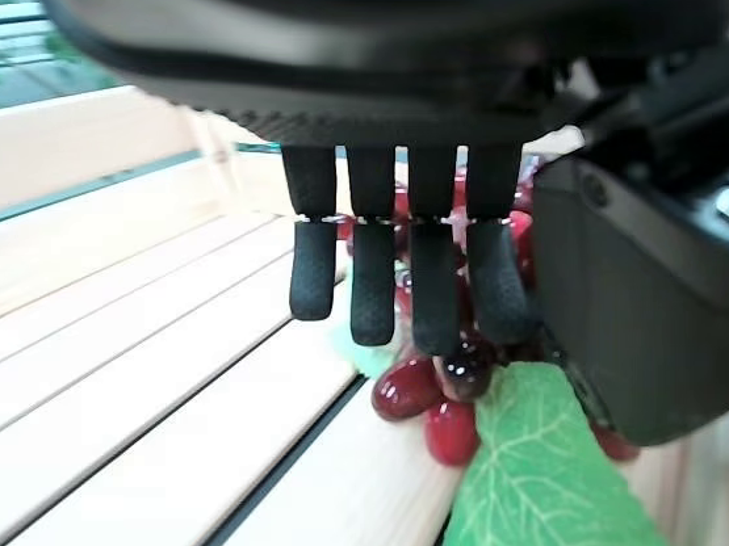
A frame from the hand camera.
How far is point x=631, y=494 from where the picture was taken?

Around 3.4 in.

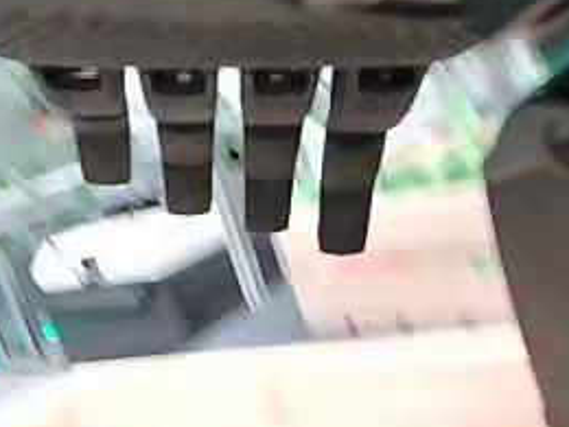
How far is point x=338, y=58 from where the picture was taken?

Around 3.0 in.

